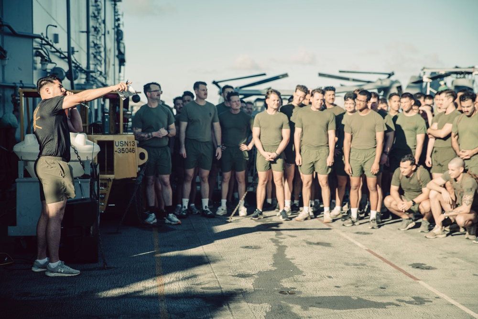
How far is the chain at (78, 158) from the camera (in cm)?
640.6
